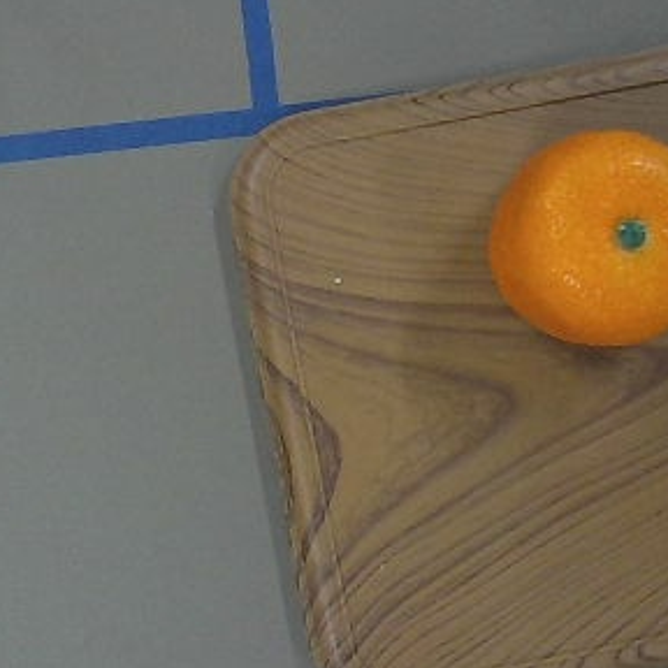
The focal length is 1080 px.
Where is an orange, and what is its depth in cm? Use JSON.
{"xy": [606, 233], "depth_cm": 33.6}
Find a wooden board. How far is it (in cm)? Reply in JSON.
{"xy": [527, 513], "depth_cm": 37.8}
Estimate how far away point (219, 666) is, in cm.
38.4
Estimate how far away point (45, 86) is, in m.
0.399
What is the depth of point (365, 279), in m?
0.384
